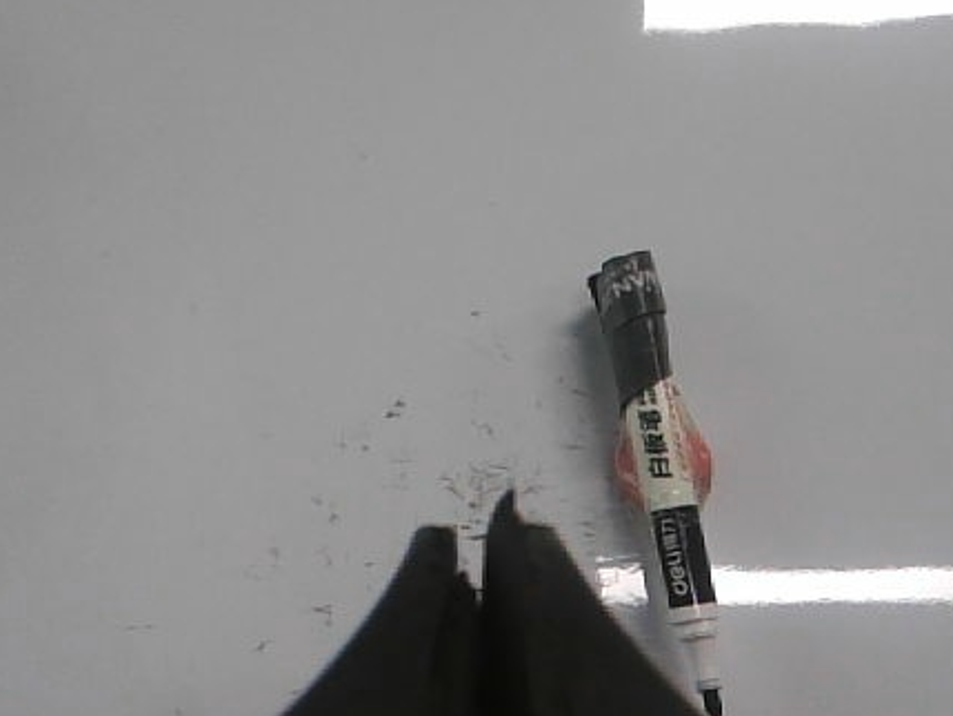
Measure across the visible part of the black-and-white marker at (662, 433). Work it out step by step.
Actual size ≈ 13.0 cm
Endpoints: (622, 257), (721, 684)
Size in the image = √((721 − 622)² + (684 − 257)²) = 438 px
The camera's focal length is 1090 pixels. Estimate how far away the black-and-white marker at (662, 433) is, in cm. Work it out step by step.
Depth = focal length × actual size / size in the image = 1090 × 13.0 / 438 = 32.4 cm
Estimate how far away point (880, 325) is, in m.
0.352
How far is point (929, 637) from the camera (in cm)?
32.8
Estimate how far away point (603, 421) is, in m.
0.349
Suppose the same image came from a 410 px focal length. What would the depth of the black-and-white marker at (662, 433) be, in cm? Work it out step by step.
Depth = focal length × actual size / size in the image = 410 × 13.0 / 438 = 12.2 cm
